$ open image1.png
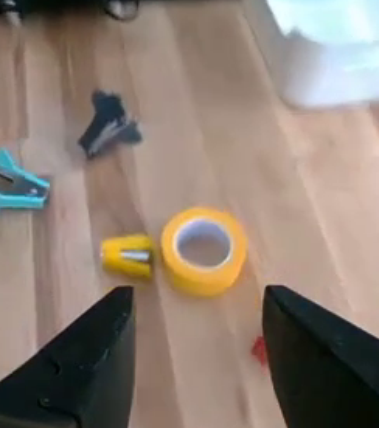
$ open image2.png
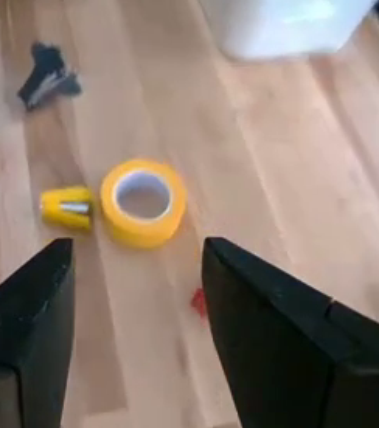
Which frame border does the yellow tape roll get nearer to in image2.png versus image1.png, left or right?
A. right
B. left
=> B
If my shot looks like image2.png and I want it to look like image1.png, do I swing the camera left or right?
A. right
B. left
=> B
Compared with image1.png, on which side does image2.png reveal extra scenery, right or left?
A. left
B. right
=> B
